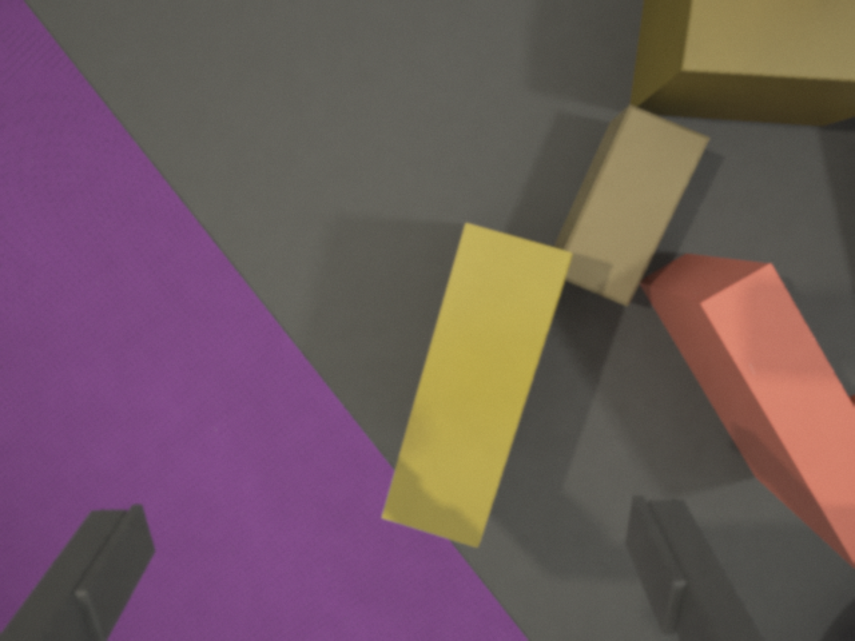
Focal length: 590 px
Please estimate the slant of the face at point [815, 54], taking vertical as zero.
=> Around 90 deg.
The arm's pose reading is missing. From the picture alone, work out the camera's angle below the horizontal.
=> Around 79 deg.
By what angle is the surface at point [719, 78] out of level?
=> Around 89 deg.
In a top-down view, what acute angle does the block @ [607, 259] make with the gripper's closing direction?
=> Around 66 deg.
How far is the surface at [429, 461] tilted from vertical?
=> Around 90 deg.
